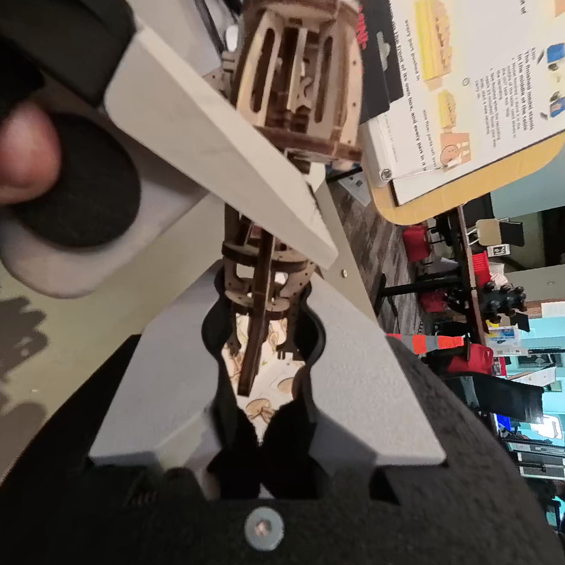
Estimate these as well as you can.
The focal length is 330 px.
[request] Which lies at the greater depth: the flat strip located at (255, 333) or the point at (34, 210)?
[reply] The flat strip located at (255, 333)
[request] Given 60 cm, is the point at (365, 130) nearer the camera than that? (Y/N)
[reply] Y
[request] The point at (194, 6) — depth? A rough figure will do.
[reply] Around 35 cm
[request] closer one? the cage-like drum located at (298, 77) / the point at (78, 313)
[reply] The cage-like drum located at (298, 77)
